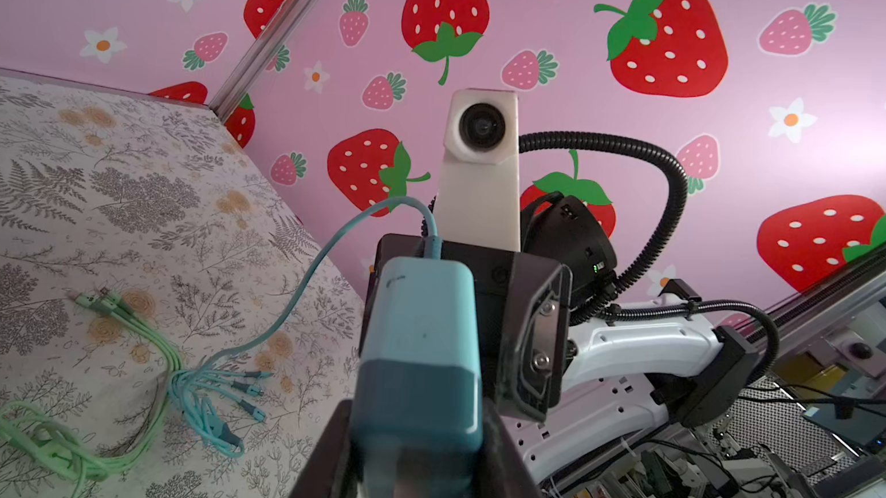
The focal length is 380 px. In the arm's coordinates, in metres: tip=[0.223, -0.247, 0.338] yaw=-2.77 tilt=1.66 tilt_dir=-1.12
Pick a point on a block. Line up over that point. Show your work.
Block: at (416, 363)
Going straight down, the gripper lands: below the picture
Gap right in the picture ≈ -0.014 m
Gap up in the picture ≈ -0.005 m (measured in the arm's xy plane; from this camera angle, the point appears above the landing spot)
Picture right, in the arm's axes = (cos(yaw), sin(yaw)) = (cos(-2.77), sin(-2.77)) = (-0.932, -0.363)
Picture up, in the arm's axes = (-sin(yaw), cos(yaw)) = (0.363, -0.932)
Move = gap right * picture right + gap up * picture up = -0.014 * (-0.932, -0.363) + (-0.005) * (0.363, -0.932) = (0.011, 0.010) m
New position = tip + move = (0.223, -0.247) + (0.011, 0.010) = (0.234, -0.237) m
Length of the move = sqrt(0.011^2 + 0.010^2) = 0.015 m
Lined up before the move (within 0.02 m)? 0.015 < 0.02, so yes
